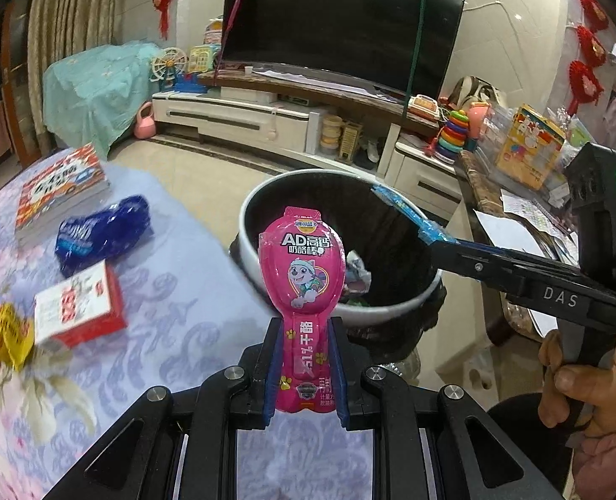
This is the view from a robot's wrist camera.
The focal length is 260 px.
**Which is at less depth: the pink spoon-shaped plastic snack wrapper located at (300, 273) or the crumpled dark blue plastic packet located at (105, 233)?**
The pink spoon-shaped plastic snack wrapper

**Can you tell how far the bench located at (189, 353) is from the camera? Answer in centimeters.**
Roughly 15.9 centimetres

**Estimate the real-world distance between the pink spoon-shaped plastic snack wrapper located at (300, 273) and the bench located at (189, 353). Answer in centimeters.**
Roughly 10.9 centimetres

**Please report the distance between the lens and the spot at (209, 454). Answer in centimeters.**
Roughly 4.2 centimetres

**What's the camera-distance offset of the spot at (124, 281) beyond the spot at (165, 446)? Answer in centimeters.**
Roughly 13.6 centimetres

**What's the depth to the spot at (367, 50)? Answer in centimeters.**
Roughly 90.6 centimetres

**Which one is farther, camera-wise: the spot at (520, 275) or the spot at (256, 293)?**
The spot at (256, 293)

